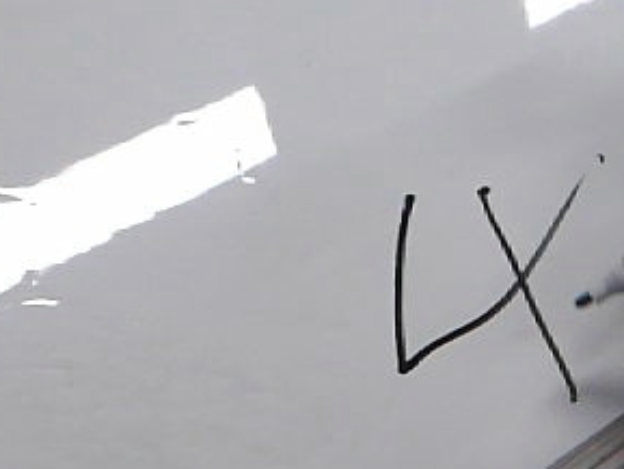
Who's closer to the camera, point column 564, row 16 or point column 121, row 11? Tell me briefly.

Closer: point column 121, row 11

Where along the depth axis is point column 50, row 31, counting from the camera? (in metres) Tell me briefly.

Roughly 0.444 m.

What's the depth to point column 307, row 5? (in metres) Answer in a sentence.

The camera is 0.492 m from point column 307, row 5.

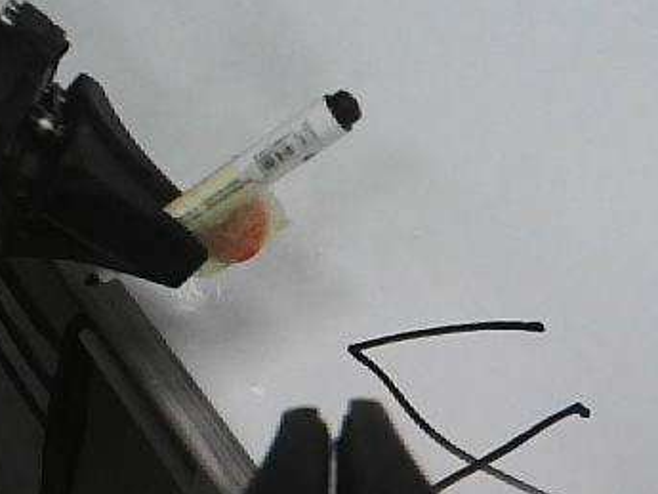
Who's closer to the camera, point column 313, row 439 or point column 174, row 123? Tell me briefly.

Closer: point column 313, row 439

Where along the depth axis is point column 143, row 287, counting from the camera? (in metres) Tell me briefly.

Roughly 0.455 m.

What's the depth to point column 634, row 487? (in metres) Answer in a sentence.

The camera is 0.341 m from point column 634, row 487.

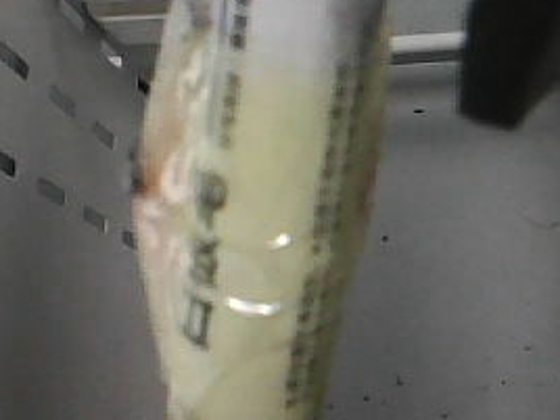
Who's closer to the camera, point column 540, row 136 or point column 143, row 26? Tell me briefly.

Closer: point column 143, row 26

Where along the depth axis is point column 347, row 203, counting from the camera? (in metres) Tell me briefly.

Roughly 0.095 m.

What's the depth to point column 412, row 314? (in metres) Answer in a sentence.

The camera is 1.071 m from point column 412, row 314.

